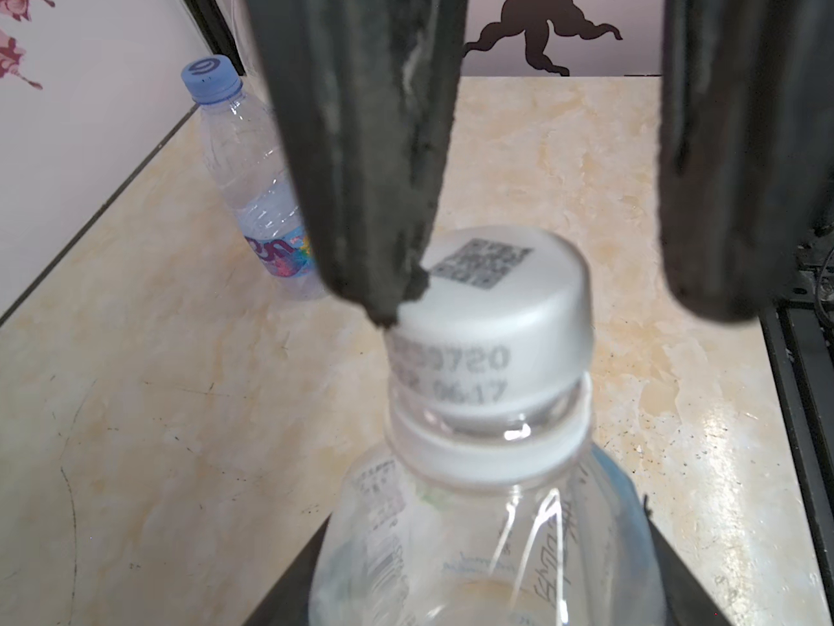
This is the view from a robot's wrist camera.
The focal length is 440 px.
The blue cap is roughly 0.030 meters across.
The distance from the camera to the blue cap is 0.274 meters.
